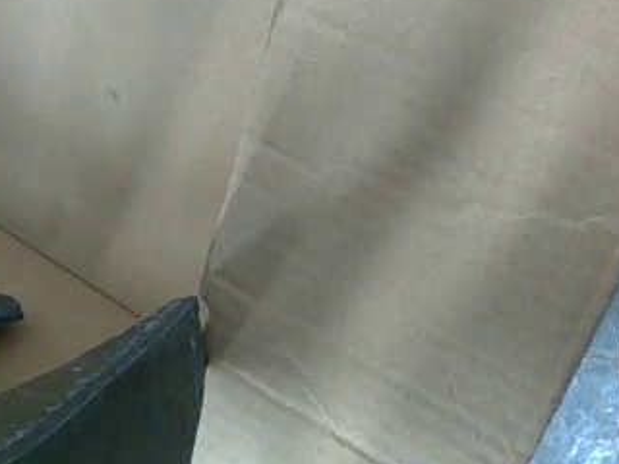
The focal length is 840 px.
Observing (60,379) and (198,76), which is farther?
(198,76)

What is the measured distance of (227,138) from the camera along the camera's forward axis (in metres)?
0.221

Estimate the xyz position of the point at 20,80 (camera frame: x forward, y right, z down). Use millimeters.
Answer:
(254, -82, -44)

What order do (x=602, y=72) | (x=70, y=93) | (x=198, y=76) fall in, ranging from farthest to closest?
(x=70, y=93), (x=198, y=76), (x=602, y=72)

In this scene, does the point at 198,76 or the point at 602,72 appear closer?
the point at 602,72

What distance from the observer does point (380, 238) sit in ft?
0.433

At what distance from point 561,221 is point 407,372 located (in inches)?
1.45

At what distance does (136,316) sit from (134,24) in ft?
0.269

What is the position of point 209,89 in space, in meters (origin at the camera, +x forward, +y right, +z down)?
(0.220, -0.025, -0.037)

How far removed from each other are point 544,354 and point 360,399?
34mm

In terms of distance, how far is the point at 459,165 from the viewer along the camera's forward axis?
122 mm

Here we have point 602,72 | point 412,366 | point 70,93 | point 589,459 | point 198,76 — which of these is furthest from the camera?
point 70,93

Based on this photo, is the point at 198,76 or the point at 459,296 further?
the point at 198,76

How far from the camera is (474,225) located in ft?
0.403

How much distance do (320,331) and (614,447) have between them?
8.9 centimetres

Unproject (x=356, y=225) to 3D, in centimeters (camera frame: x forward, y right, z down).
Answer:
(13.4, 0.8, -0.1)

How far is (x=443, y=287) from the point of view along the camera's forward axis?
12.8cm

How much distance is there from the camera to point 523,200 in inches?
4.65

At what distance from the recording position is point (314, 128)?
0.439ft

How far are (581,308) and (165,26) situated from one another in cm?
14.5

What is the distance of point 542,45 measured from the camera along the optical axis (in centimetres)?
11.2

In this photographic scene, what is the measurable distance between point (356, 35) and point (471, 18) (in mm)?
18

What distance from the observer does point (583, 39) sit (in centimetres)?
10.9
